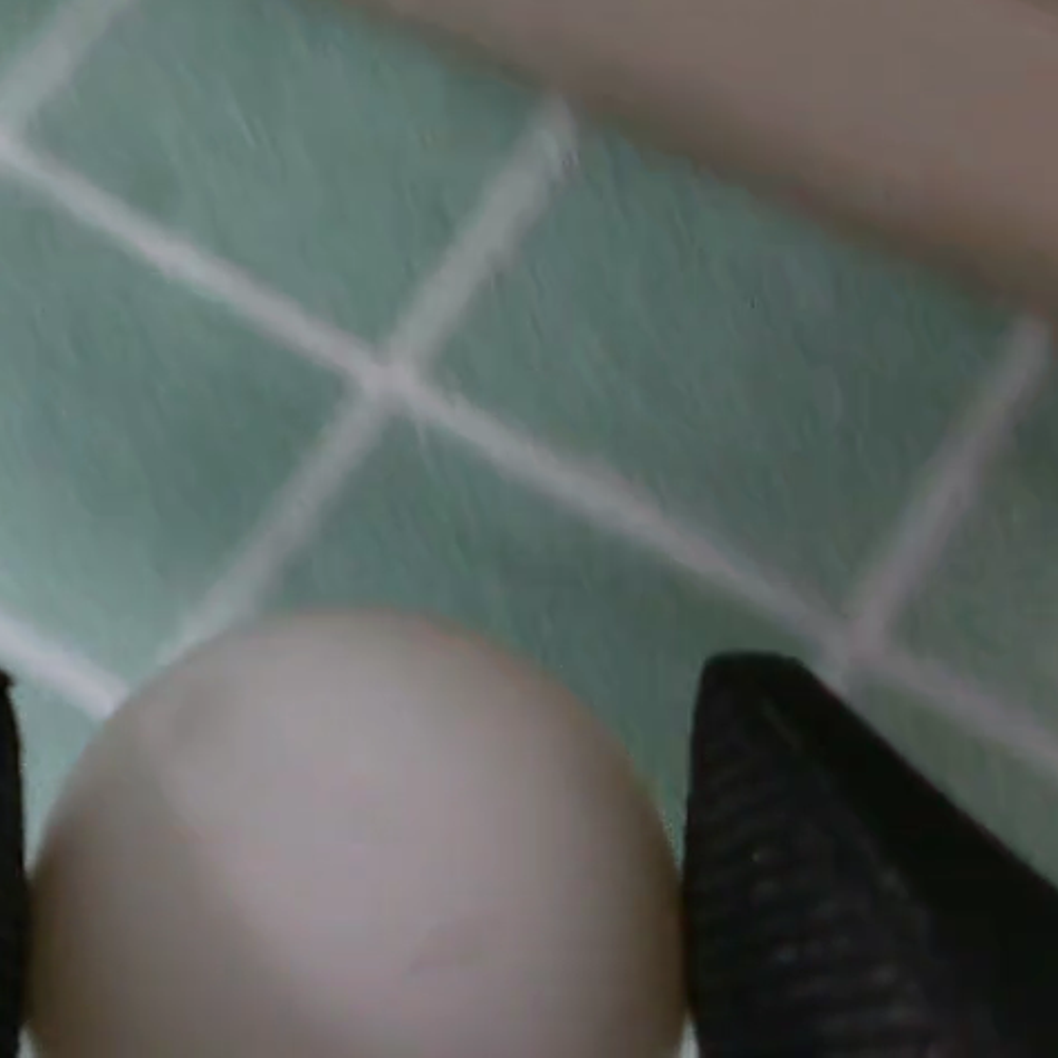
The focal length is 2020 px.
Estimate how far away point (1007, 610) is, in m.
0.186
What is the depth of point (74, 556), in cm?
19.6
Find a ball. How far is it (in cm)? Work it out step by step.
Position in the image: (356, 871)
Opposite edges: (45, 835), (664, 835)
Span in the image = 664 - 45 = 619 px
Real span ~ 3.5 cm
Depth = focal length * real span / span in the image = 2020 * 3.5 / 619 = 11.4 cm
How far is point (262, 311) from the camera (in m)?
0.204
